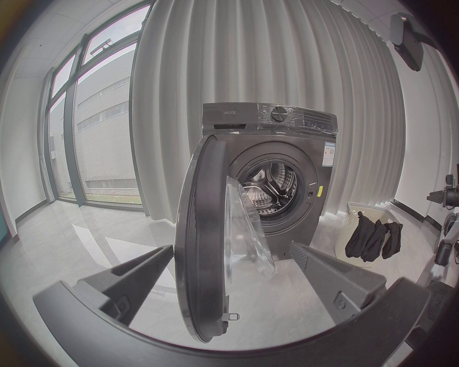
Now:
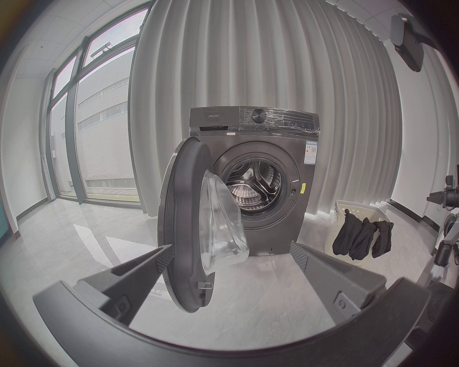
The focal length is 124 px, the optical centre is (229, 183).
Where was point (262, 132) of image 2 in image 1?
[281, 132]
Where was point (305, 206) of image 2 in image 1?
[321, 209]
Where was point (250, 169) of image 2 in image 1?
[262, 170]
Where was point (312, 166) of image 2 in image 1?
[329, 168]
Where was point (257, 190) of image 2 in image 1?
[268, 192]
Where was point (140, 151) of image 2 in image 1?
[143, 151]
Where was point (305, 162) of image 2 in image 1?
[323, 164]
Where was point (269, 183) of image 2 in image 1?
[280, 185]
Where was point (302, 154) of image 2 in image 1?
[321, 156]
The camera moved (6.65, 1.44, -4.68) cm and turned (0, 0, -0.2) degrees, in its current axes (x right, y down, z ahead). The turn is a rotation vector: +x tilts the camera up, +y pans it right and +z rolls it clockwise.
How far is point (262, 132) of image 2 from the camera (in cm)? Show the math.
Same point in image 1: (281, 132)
Lens distortion: too large to triangulate
Depth: about 48.2 cm
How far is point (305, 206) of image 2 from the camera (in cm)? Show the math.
Same point in image 1: (321, 209)
Lens distortion: too large to triangulate
Depth: about 58.7 cm
